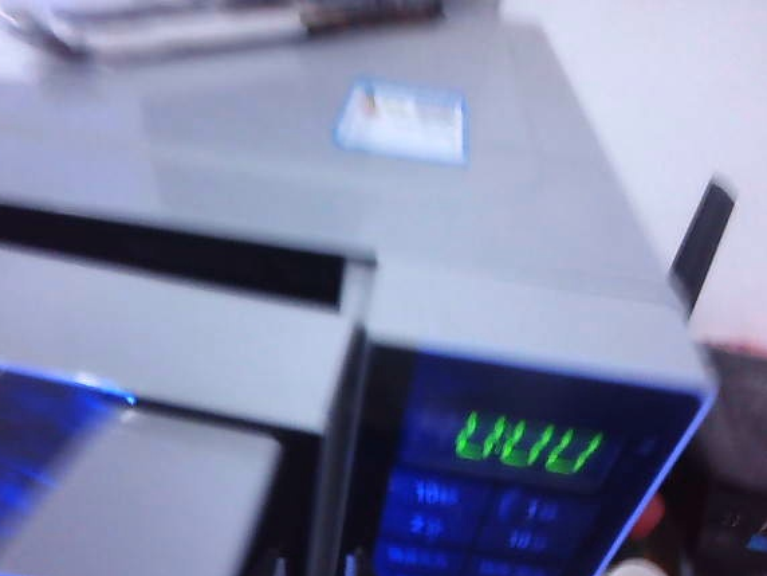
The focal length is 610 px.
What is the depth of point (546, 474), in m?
0.15
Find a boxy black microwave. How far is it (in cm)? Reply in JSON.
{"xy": [315, 312], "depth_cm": 13.8}
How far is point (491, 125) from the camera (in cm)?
23.1
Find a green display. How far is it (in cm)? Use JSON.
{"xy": [520, 443], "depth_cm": 14.7}
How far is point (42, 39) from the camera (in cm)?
23.6
